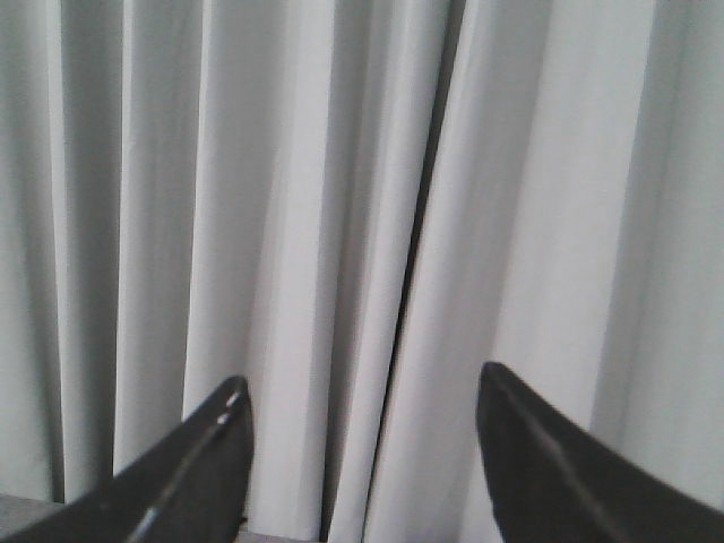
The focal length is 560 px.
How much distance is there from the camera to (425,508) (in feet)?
2.261

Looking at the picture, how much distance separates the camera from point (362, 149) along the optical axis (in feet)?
2.114

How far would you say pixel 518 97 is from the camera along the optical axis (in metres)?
0.616

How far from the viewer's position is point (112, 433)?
0.745m

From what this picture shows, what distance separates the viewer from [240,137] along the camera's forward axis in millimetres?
640

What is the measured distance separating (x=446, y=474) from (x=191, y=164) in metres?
0.487

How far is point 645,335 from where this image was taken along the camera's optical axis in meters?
0.659

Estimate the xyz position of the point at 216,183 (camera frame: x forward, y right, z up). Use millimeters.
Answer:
(637, -162, 85)

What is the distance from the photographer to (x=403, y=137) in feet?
1.986

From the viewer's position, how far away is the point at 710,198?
60.5cm

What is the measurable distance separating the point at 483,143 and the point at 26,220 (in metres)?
0.564

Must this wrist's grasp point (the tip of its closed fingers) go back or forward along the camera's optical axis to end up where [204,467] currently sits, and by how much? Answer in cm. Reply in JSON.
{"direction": "back", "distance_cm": 3.4}

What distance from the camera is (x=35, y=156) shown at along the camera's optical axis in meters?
0.700

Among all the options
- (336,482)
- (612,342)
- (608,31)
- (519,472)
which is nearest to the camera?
(519,472)

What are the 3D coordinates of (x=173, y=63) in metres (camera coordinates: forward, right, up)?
(0.642, -0.212, 0.223)

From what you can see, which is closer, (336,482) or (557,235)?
(557,235)

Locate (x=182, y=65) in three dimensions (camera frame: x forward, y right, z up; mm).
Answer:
(641, -201, 221)

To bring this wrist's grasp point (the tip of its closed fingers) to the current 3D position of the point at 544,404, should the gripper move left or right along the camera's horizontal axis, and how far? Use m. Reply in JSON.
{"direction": "right", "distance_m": 0.028}

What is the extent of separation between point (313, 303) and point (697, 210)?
1.423ft

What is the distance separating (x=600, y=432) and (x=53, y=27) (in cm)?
77.0

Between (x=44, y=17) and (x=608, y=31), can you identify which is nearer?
(x=608, y=31)

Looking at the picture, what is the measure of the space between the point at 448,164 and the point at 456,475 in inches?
15.19

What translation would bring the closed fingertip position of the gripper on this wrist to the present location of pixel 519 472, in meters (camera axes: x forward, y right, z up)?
(-0.027, 0.023, -0.002)

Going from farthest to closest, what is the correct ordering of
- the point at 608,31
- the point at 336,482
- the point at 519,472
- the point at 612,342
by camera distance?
the point at 336,482
the point at 612,342
the point at 608,31
the point at 519,472

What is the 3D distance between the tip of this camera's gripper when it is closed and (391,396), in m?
0.562

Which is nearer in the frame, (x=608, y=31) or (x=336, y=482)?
(x=608, y=31)

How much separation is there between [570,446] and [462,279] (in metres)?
0.573
